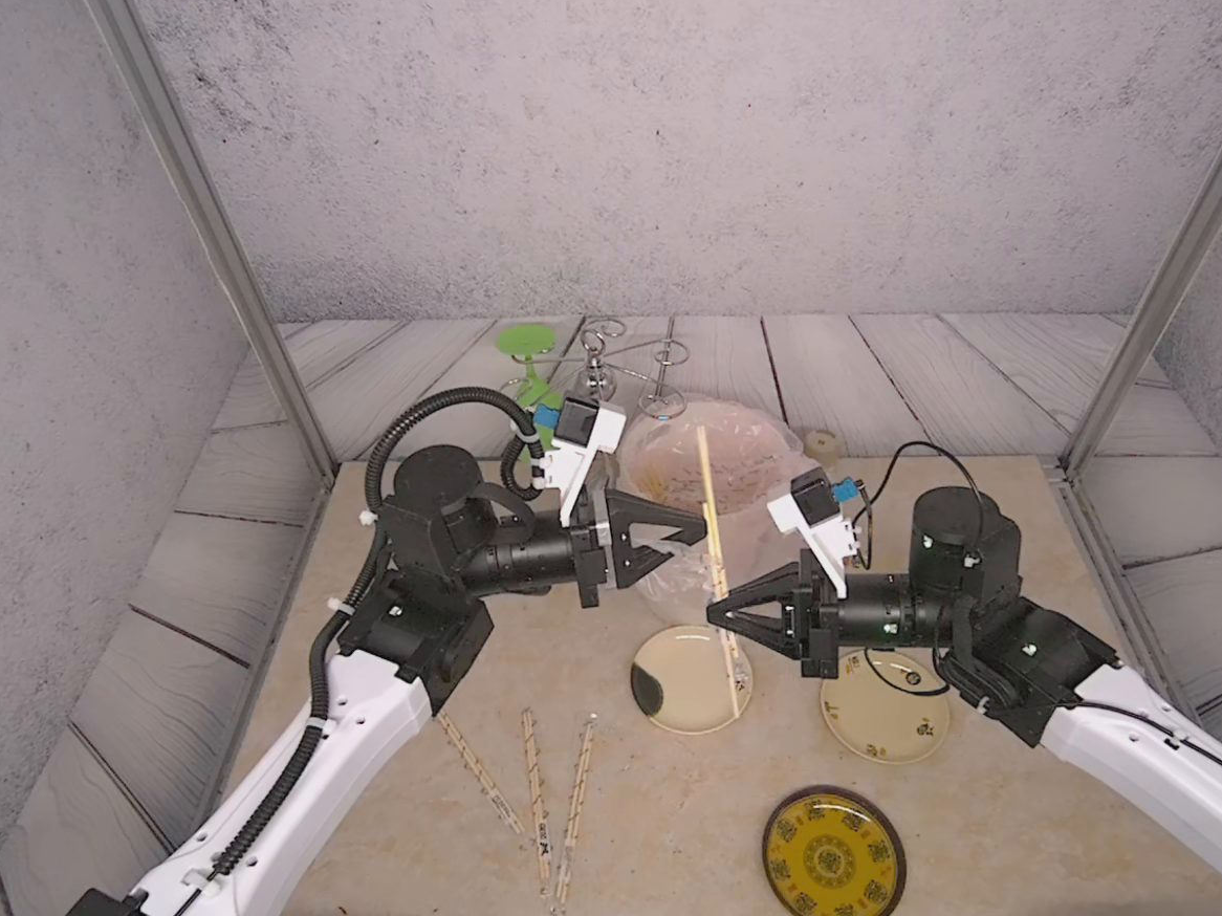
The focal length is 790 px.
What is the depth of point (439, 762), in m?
0.924
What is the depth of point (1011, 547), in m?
0.527
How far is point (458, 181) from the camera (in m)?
0.939
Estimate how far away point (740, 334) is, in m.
1.107
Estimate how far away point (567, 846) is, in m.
0.852
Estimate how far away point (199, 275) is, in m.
0.949
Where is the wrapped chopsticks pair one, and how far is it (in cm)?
(457, 737), 93.9 cm
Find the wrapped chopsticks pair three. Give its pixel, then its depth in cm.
(559, 896), 82.3 cm
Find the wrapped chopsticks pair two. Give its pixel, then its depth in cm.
(533, 779), 90.7 cm
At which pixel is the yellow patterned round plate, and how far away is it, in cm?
(834, 858), 85.0 cm
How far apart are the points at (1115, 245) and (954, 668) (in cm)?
73.4
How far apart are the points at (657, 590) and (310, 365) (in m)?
0.645
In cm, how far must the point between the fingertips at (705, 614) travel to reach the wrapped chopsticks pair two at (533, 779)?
39.5
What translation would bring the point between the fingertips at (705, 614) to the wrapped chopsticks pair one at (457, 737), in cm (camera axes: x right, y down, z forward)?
-27.6, 18.2, 30.5
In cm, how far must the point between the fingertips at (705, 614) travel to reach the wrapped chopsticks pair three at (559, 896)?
39.3
